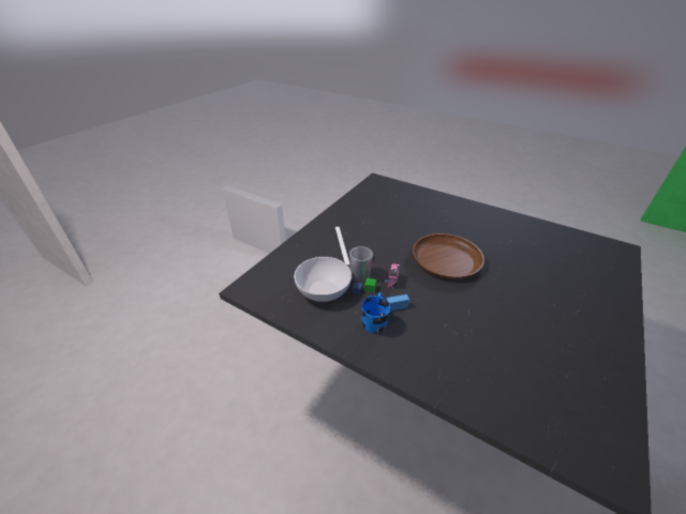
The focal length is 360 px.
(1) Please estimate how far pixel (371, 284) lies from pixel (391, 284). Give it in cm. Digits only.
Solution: 7.0
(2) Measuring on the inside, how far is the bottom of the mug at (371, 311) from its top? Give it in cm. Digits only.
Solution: 7.0
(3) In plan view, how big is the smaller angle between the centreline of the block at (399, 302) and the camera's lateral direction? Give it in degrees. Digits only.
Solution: 14
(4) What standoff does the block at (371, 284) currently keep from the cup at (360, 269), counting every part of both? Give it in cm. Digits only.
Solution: 1.3
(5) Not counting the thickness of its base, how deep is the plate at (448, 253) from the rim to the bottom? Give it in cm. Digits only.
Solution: 2.7
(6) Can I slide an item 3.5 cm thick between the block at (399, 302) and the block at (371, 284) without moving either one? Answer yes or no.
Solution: Yes
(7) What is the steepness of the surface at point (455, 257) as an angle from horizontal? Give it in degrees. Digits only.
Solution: 0
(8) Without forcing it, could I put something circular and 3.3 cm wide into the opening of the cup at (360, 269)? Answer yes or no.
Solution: Yes
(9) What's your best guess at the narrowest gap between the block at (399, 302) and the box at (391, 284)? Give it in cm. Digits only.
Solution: 6.4
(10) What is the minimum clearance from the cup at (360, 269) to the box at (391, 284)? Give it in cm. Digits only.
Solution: 6.4
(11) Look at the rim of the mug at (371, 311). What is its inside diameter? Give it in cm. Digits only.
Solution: 7.7
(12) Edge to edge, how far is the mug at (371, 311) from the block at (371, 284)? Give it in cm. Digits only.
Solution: 5.5
